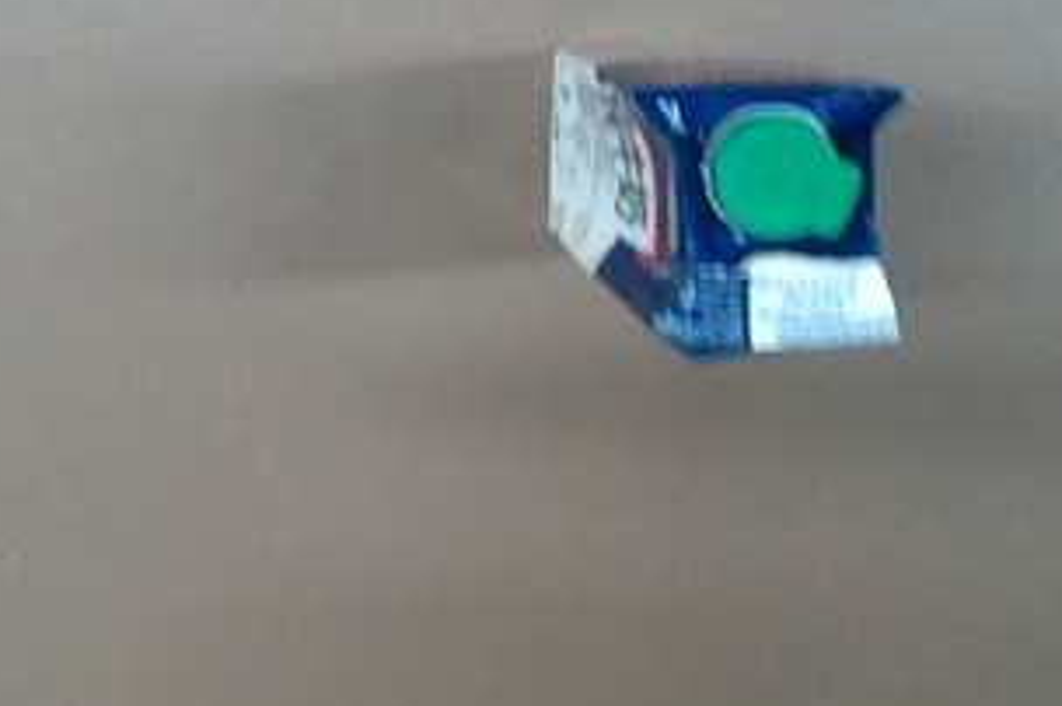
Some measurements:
A gripper closing on the green cap at column 784, row 186 needs an opening of about 3.8 cm.
The green cap at column 784, row 186 sits 34.6 cm from the camera.
